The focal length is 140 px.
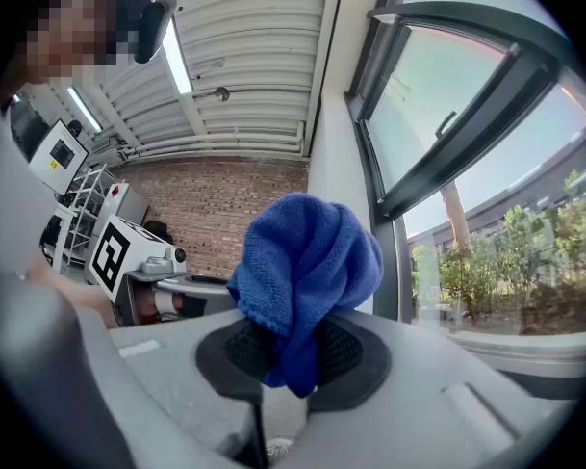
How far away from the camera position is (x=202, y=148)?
82.47 inches

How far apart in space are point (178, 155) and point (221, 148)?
3.124 ft

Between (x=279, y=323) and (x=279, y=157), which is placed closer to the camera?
(x=279, y=323)

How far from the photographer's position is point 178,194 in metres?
1.99

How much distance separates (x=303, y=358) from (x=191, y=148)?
10.158 ft

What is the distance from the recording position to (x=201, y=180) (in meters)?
2.09

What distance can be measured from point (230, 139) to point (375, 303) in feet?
8.66

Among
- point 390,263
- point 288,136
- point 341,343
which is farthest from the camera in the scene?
point 288,136

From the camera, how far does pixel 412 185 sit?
480mm

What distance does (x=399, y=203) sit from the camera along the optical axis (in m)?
0.57

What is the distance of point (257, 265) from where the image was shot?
0.08 m

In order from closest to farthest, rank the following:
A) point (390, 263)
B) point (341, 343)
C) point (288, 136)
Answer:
point (341, 343)
point (390, 263)
point (288, 136)

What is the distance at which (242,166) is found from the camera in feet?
7.23

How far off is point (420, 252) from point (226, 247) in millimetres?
1915

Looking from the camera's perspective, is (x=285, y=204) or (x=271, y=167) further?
(x=271, y=167)

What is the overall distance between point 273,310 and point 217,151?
283.9 centimetres

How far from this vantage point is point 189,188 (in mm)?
2033

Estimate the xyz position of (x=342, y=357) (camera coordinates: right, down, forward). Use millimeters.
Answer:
(27, 69, 65)

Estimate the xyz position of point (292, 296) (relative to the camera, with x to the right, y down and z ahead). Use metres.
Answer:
(-0.001, 0.038, 0.086)

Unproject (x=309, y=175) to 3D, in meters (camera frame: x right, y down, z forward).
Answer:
(0.250, -0.906, 2.129)

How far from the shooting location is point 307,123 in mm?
1806

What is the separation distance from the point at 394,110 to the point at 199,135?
2.60 metres
